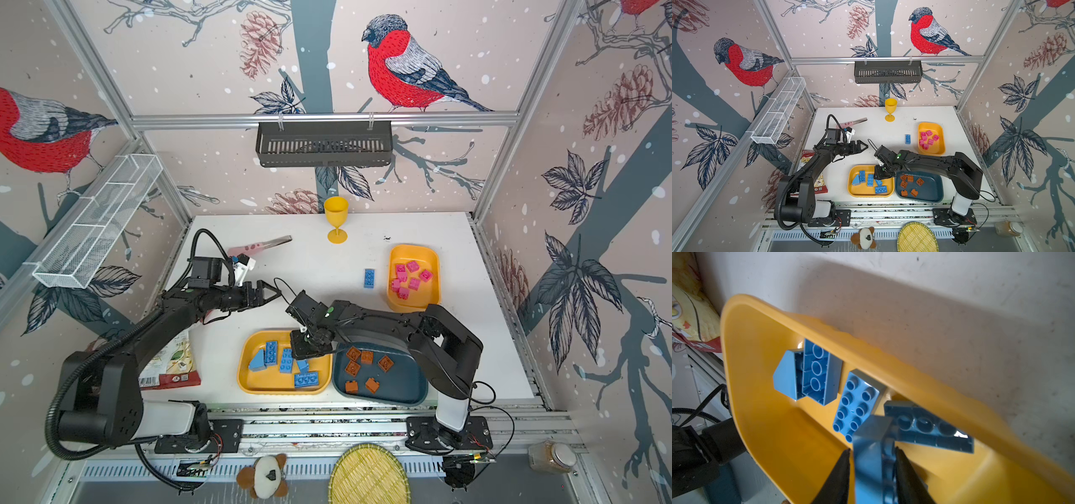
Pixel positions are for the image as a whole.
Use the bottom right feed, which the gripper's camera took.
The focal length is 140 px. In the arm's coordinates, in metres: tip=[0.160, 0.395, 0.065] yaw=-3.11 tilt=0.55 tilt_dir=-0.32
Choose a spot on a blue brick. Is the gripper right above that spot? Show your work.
Blue brick: pixel (868, 470)
Spot straight below the gripper: (871, 456)
Gap right in the picture ~ 0.004 m
Gap up in the picture ~ 0.001 m
Picture right, in the arm's axes = (cos(yaw), sin(yaw)) = (cos(-3.11), sin(-3.11)) = (-1.000, -0.032)
Picture up, in the arm's axes = (-sin(yaw), cos(yaw)) = (0.032, -1.000)
Move = gap right * picture right + gap up * picture up = 0.004 * (-1.000, -0.032) + 0.001 * (0.032, -1.000) = (-0.004, -0.001) m
Goal = tip + move = (0.160, 0.395) + (-0.004, -0.001) = (0.156, 0.394) m
Length of the move = sqrt((-0.004)**2 + (-0.001)**2) = 0.004 m
Lined up (within 0.02 m)? 0.004 < 0.02, so yes
